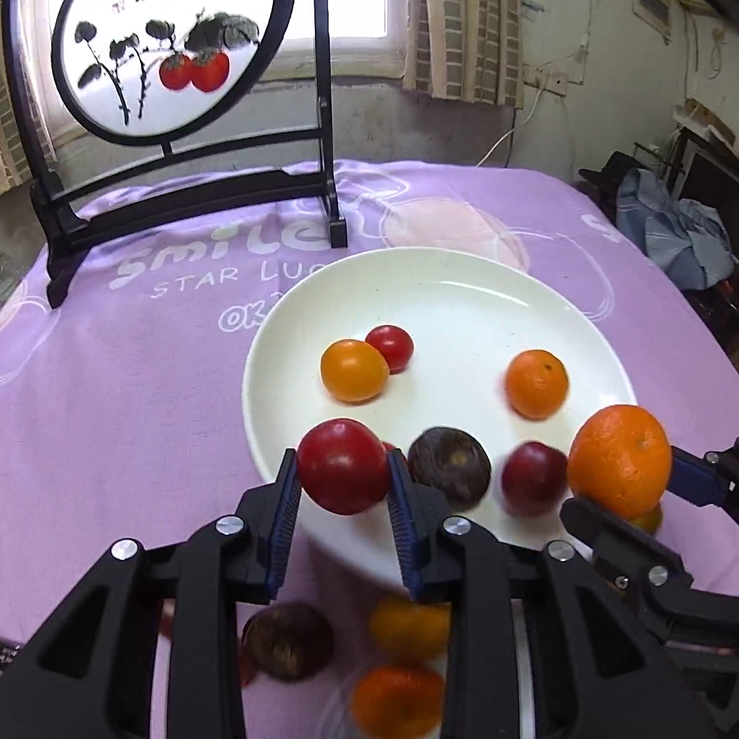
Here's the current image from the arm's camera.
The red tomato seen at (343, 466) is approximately 2.8 cm in width.
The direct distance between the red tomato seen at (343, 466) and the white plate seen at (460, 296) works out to 20.9 cm.
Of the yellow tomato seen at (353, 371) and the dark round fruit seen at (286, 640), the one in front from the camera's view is the dark round fruit.
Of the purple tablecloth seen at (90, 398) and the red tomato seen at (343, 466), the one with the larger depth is the purple tablecloth.
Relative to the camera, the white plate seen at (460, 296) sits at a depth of 26.6 cm.
